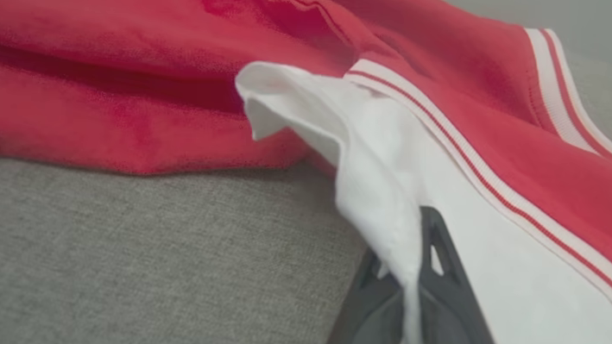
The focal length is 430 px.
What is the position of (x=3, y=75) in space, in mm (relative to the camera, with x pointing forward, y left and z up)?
(155, 95, 31)

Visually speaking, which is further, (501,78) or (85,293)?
(501,78)

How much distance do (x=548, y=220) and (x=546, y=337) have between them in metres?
0.036

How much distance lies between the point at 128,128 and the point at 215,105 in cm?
2.8

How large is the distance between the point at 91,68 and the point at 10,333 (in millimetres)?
85

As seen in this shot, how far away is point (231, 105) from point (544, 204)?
0.368 feet

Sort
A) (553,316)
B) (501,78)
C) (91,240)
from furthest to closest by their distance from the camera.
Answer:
(501,78), (91,240), (553,316)

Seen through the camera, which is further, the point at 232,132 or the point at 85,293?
the point at 232,132

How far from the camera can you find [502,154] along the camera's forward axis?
0.136 m

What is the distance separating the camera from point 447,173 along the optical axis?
0.411 ft

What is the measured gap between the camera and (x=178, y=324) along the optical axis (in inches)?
4.74

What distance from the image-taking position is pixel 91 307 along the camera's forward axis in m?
0.124

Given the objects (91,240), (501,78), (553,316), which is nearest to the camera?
(553,316)

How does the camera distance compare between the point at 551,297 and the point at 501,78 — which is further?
the point at 501,78

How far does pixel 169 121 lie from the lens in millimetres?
156

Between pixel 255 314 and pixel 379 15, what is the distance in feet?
0.451

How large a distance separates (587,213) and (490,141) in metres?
0.039

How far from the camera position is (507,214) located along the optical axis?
0.123m

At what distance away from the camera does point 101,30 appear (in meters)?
0.148

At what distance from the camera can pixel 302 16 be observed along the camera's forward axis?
181mm

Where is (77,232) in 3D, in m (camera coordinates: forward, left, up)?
(0.137, 0.064, -0.017)

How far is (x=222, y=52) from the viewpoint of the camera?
0.146 metres

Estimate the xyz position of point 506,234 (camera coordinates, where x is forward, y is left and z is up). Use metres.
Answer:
(0.119, -0.059, -0.019)
